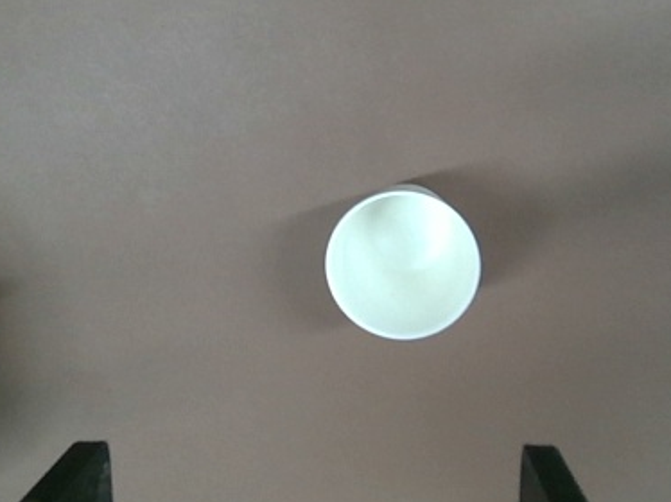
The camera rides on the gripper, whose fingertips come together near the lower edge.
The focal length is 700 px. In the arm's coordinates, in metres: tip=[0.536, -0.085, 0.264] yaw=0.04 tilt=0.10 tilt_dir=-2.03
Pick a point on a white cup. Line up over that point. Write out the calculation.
White cup: at (375, 264)
Going straight down, the gripper lands at: (361, 253)
Offset right in the image ~ 0.009 m
Offset up in the image ~ -0.008 m
Image right, in the arm's axes = (cos(yaw), sin(yaw)) = (cos(0.04), sin(0.04)) = (0.999, 0.040)
Image up, in the arm's axes = (-sin(yaw), cos(yaw)) = (-0.040, 0.999)
Move = offset right * image right + offset up * image up = 0.009 * (0.999, 0.040) + (-0.008) * (-0.040, 0.999) = (0.009, -0.008) m
Goal = tip + move = (0.536, -0.085) + (0.009, -0.008) = (0.545, -0.093) m
Distance to move = sqrt(0.009**2 + (-0.008)**2) = 0.012 m
Lined up before moving (within 0.02 m)? 0.012 < 0.02, so yes
